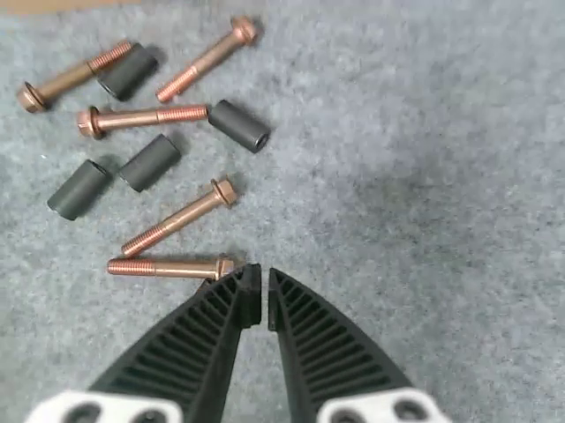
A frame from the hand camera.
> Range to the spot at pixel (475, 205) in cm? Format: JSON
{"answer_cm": 24.6}
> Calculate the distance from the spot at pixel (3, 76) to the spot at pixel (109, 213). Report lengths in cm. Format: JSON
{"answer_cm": 11.5}
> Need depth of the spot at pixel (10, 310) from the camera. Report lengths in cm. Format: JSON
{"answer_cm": 23.2}
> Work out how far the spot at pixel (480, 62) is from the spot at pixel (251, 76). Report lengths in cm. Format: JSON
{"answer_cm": 14.9}
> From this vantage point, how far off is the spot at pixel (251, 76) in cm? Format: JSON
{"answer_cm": 25.5}
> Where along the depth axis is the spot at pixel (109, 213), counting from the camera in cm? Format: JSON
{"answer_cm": 24.0}
